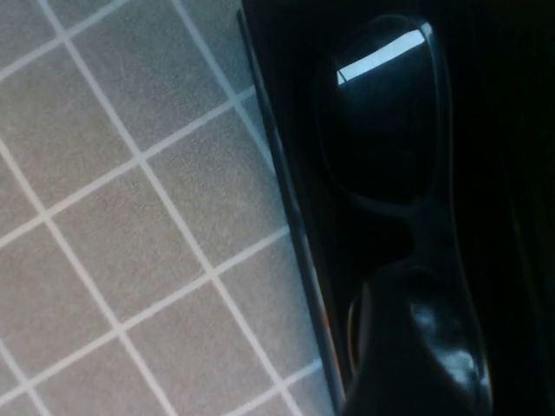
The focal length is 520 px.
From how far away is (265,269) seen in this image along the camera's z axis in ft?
0.62

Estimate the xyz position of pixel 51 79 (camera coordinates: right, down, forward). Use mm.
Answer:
(-77, -48, 183)

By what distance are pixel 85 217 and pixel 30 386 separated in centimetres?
6.4

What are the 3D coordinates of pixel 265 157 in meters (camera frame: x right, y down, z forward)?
(-0.003, -0.022, 0.182)

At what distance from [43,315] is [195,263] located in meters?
0.06

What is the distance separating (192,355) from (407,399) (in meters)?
0.13

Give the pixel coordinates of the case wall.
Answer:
(286, 190)

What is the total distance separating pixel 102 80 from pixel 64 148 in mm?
27

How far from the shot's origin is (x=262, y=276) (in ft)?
0.62

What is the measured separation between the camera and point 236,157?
183mm

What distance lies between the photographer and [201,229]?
0.19 meters

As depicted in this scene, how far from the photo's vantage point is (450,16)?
0.15 m

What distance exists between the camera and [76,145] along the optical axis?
18.4 centimetres

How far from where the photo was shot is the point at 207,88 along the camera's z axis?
7.09 inches

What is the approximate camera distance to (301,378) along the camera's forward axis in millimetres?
193
